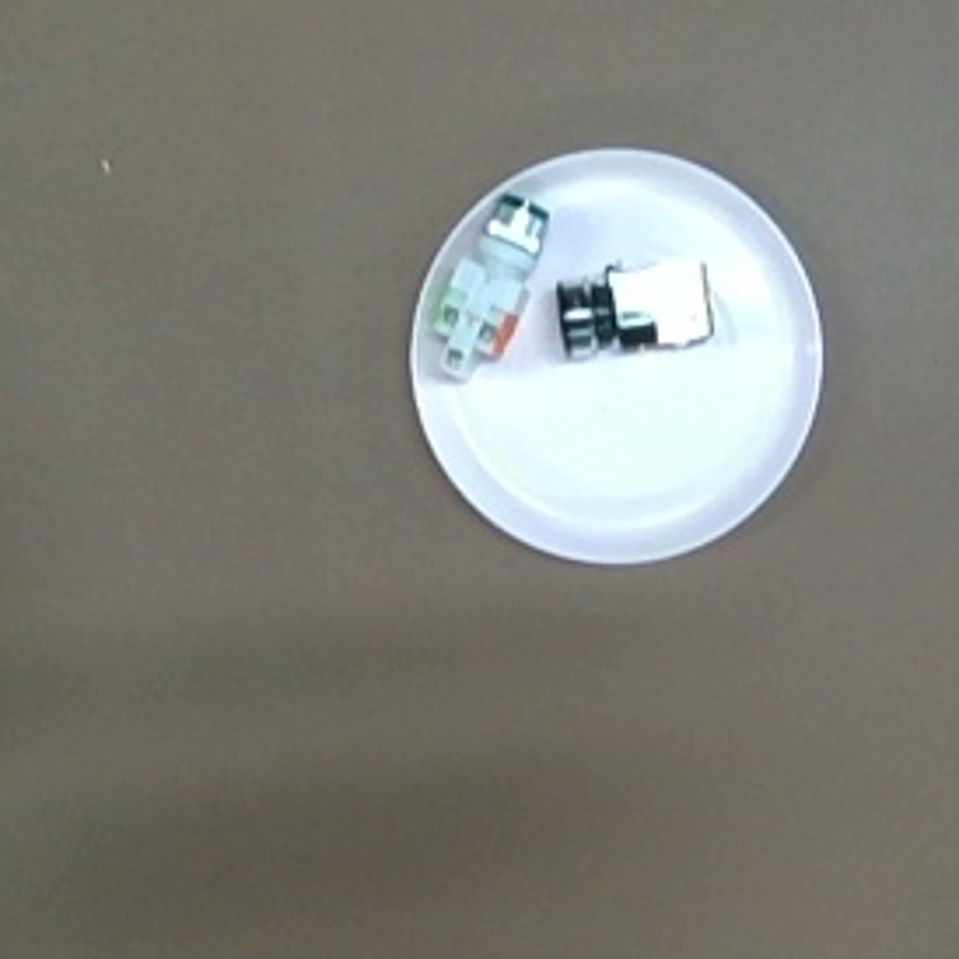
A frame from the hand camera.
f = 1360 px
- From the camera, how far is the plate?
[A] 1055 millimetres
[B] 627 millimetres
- [B] 627 millimetres
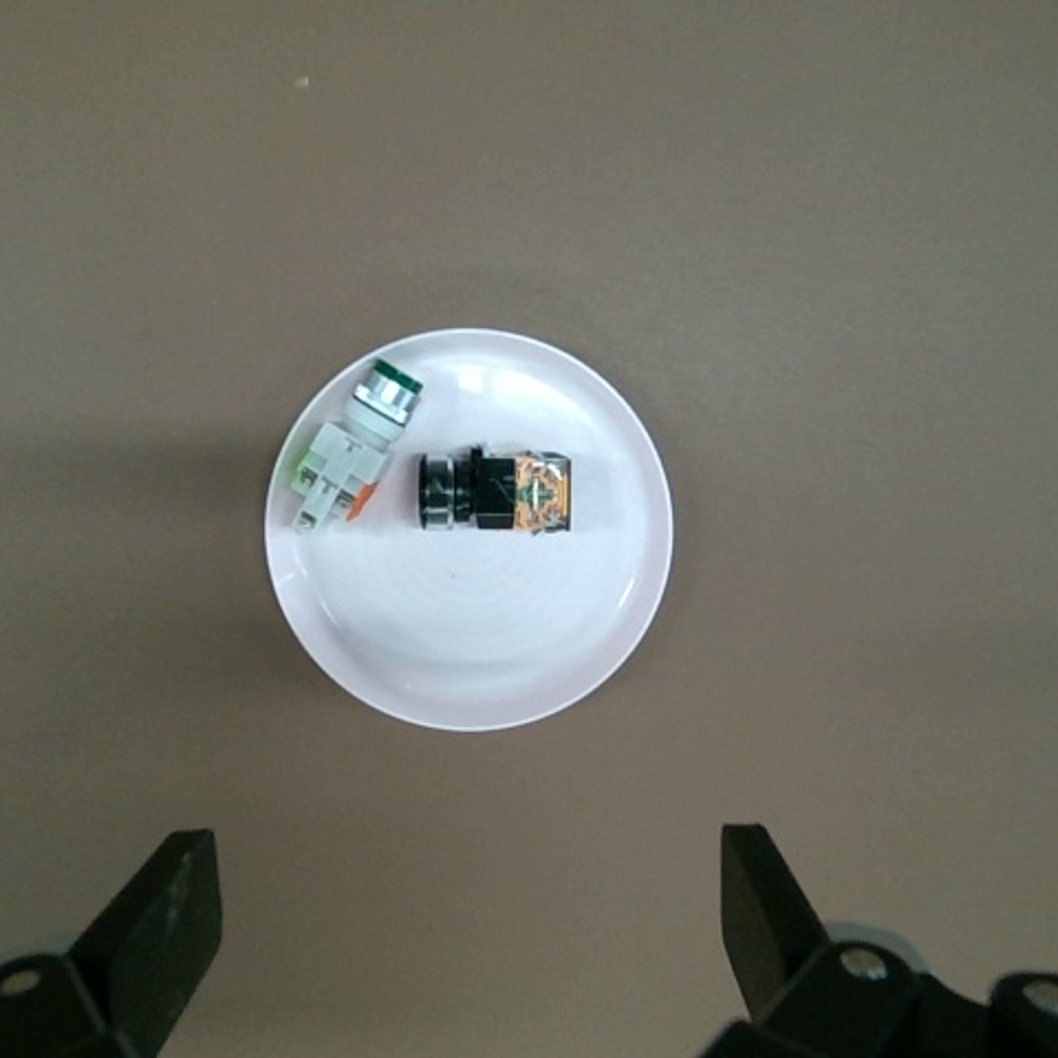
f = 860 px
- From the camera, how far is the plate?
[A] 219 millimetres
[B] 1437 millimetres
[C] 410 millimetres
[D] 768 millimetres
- [C] 410 millimetres
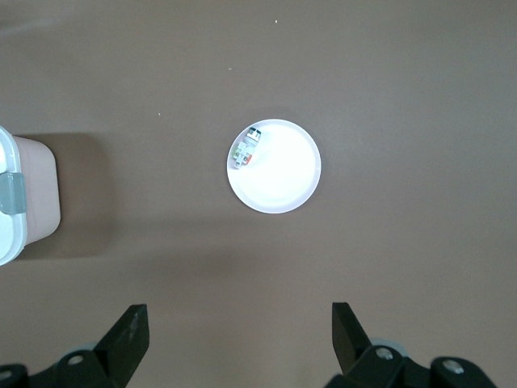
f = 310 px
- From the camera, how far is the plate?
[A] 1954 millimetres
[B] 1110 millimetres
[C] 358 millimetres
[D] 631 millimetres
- [D] 631 millimetres
